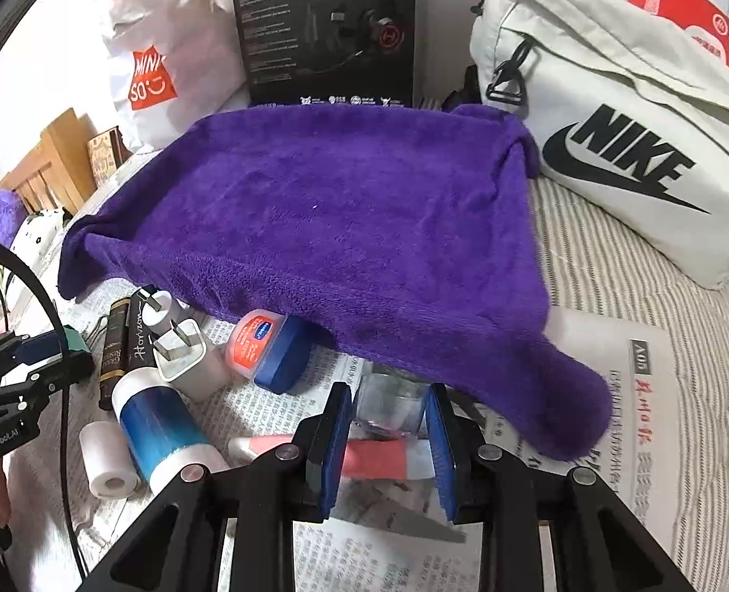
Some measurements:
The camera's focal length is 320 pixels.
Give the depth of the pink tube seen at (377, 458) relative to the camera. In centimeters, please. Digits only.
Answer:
9.9
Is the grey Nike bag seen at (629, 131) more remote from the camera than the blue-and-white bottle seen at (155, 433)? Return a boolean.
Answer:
True
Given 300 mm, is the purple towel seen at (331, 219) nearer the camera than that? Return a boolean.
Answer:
True
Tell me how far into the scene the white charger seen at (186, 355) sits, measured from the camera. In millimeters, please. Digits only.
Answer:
123
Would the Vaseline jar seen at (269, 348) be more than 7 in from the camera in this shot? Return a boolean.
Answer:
False
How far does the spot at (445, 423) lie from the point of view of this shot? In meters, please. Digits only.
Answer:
0.085
